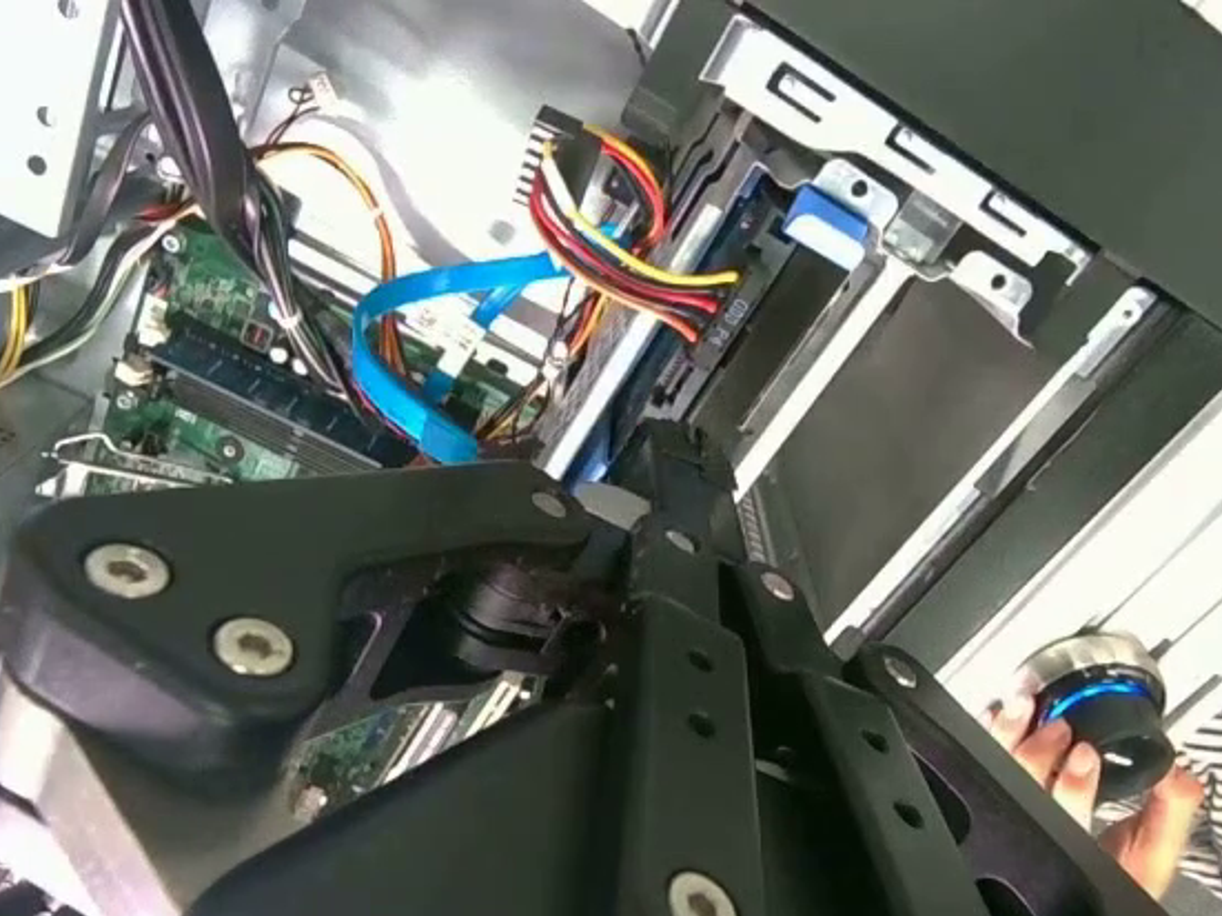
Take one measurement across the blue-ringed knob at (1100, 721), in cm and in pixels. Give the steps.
Actual size ~ 8.1 cm
Edges: (1087, 630), (1112, 801)
Size in pixels = sqrt((1112 - 1087)**2 + (801 - 630)**2) = 173 px
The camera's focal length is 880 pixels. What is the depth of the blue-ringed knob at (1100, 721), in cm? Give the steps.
Depth = focal length * actual size / size in pixels = 880 * 8.1 / 173 = 41.2 cm
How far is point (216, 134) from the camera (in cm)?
20.2
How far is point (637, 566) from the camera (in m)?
0.114
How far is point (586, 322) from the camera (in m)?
0.277
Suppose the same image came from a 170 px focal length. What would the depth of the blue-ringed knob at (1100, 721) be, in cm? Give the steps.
Depth = focal length * actual size / size in pixels = 170 * 8.1 / 173 = 8.0 cm
